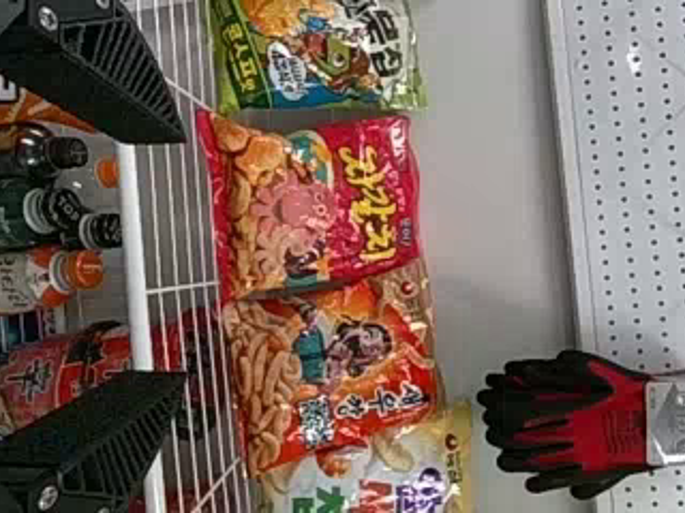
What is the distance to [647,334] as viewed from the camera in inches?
18.92

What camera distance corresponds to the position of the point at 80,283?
17.89 inches

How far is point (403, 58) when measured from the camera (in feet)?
1.66

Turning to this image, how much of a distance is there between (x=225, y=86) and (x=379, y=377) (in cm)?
31.8

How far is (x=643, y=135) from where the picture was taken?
0.48 meters

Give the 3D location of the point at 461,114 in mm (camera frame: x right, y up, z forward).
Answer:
(135, 162, 526)

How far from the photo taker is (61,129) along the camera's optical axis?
20.36 inches

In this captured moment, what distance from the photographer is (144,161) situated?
56.2 centimetres

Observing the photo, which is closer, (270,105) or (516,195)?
(270,105)

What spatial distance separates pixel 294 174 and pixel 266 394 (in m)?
0.20

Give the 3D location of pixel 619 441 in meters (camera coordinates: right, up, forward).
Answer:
(0.253, -0.170, 0.418)

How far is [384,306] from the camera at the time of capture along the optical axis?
468 millimetres

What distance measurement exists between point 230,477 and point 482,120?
494 millimetres

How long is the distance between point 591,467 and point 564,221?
248 millimetres

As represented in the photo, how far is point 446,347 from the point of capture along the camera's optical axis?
528 mm

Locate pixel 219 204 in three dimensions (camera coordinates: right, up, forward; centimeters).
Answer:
(-10.9, 4.7, 41.4)

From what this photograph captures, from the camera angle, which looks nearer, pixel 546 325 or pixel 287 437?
pixel 287 437

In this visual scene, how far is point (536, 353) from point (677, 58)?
0.35m

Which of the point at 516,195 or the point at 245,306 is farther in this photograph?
the point at 516,195

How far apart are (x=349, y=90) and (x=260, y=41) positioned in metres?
0.10

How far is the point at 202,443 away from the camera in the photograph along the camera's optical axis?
1.714 ft
